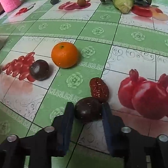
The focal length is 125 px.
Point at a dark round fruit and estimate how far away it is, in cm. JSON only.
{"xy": [87, 109], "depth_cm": 11.1}
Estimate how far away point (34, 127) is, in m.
0.126
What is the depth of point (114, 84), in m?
0.143
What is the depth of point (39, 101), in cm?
14.5
